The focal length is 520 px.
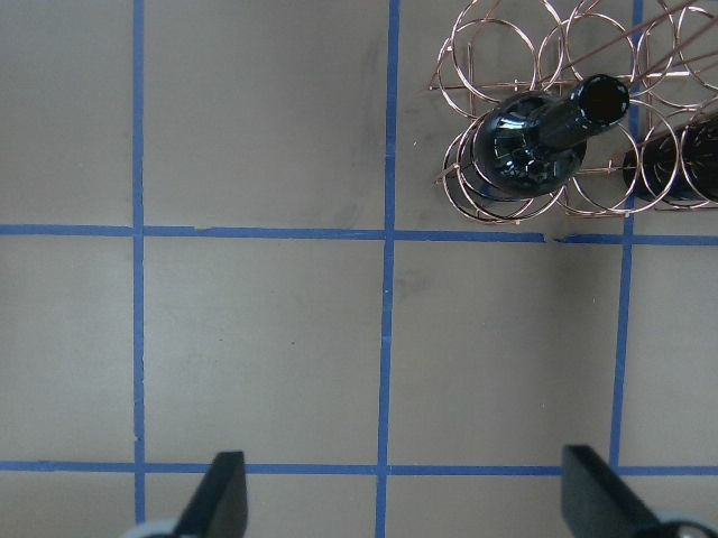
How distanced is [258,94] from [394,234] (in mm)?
188

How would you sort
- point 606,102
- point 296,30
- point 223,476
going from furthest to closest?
1. point 296,30
2. point 606,102
3. point 223,476

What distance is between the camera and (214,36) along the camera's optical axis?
0.492 m

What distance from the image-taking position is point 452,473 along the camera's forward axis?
53.1cm

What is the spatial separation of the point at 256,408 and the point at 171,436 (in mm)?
91

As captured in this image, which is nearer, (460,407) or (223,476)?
(223,476)

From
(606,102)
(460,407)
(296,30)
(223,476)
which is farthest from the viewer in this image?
(460,407)

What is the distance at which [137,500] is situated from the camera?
526 mm

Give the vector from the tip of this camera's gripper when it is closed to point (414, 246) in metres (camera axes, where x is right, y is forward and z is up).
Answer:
(0.037, 0.352, 0.080)

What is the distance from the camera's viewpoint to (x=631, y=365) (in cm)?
52.6

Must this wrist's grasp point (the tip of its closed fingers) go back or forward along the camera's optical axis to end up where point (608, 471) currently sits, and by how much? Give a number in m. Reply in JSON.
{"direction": "back", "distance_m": 0.032}

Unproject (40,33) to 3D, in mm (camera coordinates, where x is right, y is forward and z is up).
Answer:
(-308, 489, 221)

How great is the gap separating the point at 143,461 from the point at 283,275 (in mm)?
237

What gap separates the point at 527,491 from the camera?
53.4 cm

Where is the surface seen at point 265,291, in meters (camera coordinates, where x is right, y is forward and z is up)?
(-0.099, 0.512, -0.026)

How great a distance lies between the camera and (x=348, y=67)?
1.632 ft

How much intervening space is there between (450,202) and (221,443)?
333mm

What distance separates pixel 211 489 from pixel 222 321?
40.5 cm

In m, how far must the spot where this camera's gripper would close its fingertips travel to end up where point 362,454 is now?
0.391

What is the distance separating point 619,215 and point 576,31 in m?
0.207

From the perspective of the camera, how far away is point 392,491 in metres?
0.531

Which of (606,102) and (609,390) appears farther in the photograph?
(609,390)

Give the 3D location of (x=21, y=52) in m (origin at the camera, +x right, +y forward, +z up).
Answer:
(-0.327, 0.490, 0.204)

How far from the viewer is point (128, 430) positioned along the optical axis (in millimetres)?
520

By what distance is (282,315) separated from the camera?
0.514 m

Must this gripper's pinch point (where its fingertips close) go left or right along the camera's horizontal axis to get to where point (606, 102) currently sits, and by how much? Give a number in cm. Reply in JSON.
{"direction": "right", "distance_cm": 10.8}

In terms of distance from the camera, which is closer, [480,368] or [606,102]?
[606,102]
